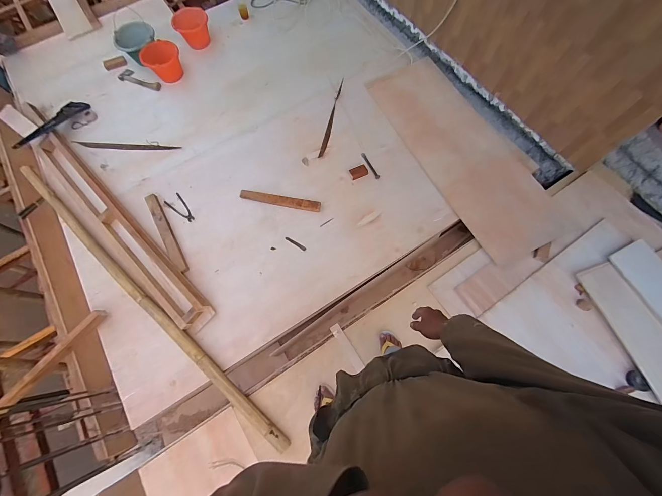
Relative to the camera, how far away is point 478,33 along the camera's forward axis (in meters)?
1.588

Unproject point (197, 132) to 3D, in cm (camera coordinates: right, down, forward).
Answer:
(-91.6, -79.3, 192.9)

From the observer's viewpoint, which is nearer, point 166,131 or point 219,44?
point 166,131

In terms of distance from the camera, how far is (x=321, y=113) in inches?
74.55

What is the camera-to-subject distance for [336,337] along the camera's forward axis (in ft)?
4.687

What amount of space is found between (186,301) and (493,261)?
5.531 ft

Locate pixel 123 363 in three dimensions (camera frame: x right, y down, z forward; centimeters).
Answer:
(-104.9, 58.4, 142.2)

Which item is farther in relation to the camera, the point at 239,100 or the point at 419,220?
the point at 239,100

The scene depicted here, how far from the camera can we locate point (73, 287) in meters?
1.682

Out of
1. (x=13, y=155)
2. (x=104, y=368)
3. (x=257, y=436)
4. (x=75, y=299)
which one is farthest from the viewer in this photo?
(x=13, y=155)

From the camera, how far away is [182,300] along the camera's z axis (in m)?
1.469

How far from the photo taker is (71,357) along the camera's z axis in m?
1.473

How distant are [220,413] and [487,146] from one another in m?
2.140

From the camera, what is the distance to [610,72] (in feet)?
3.807

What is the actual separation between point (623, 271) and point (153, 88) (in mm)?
3288

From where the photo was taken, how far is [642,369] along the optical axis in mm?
1392

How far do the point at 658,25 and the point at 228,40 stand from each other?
8.051 feet

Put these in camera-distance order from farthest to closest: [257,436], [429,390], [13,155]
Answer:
[13,155] → [257,436] → [429,390]

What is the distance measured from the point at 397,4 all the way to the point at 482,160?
1.263m

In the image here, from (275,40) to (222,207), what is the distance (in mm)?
1501

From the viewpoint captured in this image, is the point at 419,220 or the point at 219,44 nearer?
the point at 419,220

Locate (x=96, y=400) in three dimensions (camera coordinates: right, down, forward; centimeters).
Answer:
(-119.5, 78.0, 143.6)

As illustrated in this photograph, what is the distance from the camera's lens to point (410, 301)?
1.512 m
